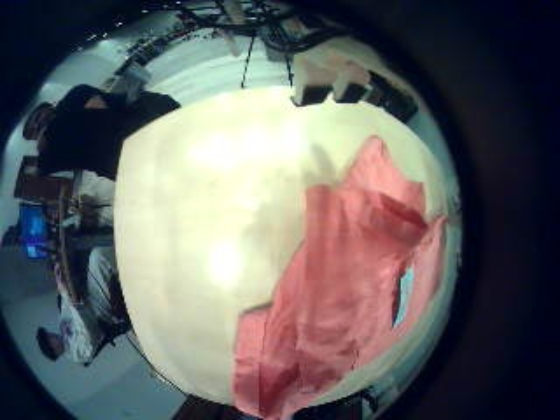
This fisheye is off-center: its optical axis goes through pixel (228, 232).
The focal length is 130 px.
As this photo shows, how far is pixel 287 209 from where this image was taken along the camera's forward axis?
141mm

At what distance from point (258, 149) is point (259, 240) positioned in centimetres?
11.5

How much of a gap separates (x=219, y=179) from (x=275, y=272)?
13.6 centimetres

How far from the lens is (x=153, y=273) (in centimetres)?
20.6

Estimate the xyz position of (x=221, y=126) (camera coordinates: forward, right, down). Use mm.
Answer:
(157, -11, -154)

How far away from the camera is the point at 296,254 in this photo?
132 millimetres

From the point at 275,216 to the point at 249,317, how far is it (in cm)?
12.8

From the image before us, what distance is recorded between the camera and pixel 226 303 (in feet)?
0.552

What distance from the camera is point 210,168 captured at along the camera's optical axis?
0.541 feet

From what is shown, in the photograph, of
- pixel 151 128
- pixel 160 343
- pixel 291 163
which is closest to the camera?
pixel 291 163

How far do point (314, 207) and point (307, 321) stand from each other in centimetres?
9.4

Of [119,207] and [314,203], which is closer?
[314,203]

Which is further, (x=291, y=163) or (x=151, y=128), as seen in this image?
(x=151, y=128)

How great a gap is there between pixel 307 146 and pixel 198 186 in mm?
151

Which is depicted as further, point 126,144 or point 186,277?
point 126,144

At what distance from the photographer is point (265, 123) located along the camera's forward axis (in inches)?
5.51

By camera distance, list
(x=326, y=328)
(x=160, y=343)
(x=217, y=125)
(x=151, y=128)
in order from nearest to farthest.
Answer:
(x=326, y=328), (x=217, y=125), (x=151, y=128), (x=160, y=343)

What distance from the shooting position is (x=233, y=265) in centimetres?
16.3

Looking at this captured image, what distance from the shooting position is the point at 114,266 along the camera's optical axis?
2.560 feet

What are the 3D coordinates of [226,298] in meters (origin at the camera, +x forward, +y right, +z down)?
(0.168, -0.003, 0.090)

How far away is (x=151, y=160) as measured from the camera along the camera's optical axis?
0.648 feet

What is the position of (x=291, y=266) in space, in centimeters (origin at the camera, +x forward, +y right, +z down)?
(13.1, 6.7, 3.7)

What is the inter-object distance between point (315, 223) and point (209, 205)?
12.4 cm
